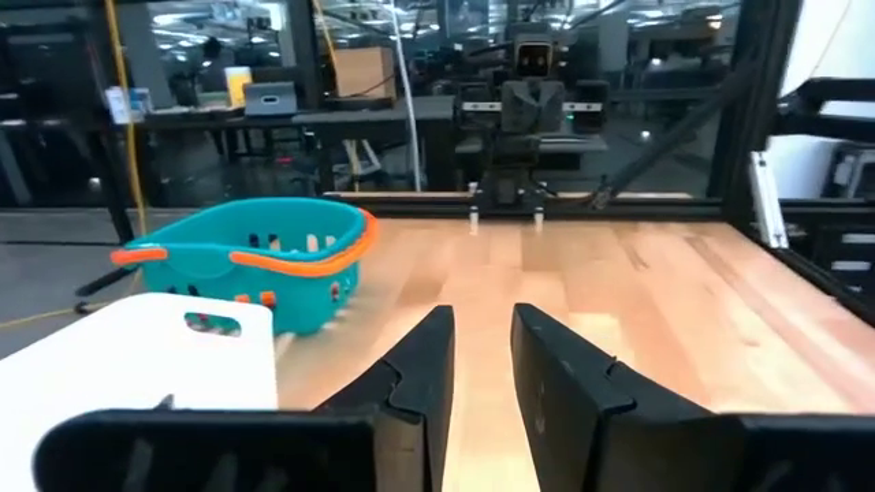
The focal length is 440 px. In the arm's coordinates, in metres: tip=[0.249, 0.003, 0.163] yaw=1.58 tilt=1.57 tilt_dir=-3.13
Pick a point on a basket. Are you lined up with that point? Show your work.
Basket: pixel (268, 252)
Going straight down, the gripper lands: below the picture
Offset right in the picture ≈ -0.162 m
Offset up in the picture ≈ 0.262 m
Picture right, in the arm's axes = (cos(yaw), sin(yaw)) = (cos(1.58), sin(1.58)) = (-0.009, 1.000)
Picture up, in the arm's axes = (-sin(yaw), cos(yaw)) = (-1.000, -0.009)
Move = offset right × picture right + offset up × picture up = -0.162 × (-0.009, 1.000) + 0.262 × (-1.000, -0.009) = (-0.261, -0.164) m
Goal = tip + move = (0.249, 0.003) + (-0.261, -0.164) = (-0.012, -0.161) m
Length of the move = √((-0.261)² + (-0.164)²) = 0.308 m
Lined up (within 0.02 m)? 0.308 ≥ 0.02, so no
